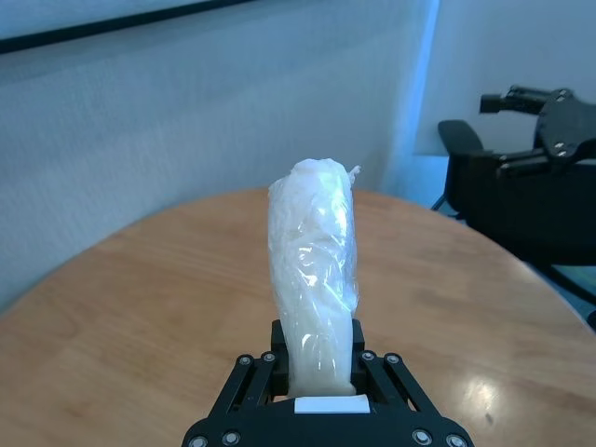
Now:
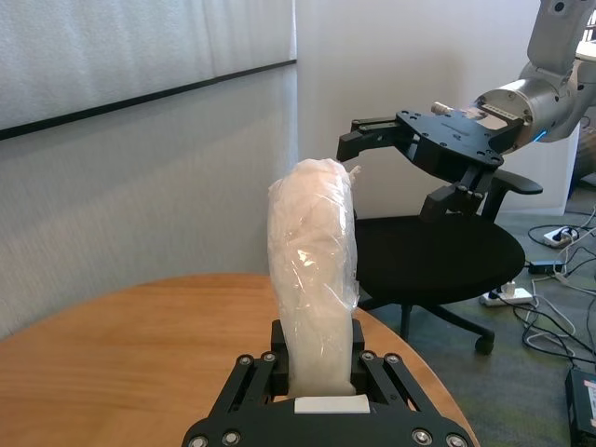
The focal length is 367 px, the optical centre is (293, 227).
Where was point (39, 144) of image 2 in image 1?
[185, 31]
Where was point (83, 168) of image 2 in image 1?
[220, 62]
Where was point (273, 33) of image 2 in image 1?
out of view
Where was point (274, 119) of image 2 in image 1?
[407, 31]
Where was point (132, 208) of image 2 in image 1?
[259, 111]
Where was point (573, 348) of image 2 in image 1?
out of view
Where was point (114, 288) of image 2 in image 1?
[234, 188]
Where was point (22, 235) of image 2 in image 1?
[165, 123]
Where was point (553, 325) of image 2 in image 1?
out of view
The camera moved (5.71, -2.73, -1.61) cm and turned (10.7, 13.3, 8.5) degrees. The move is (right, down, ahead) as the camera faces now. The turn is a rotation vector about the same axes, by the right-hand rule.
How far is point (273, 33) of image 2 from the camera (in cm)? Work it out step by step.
Match in image 1: out of view, so can't triangulate
Depth by eye ≈ 100.4 cm
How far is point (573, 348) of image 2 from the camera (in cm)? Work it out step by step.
Match in image 1: out of view, so can't triangulate
Depth by eye ≈ 130.9 cm
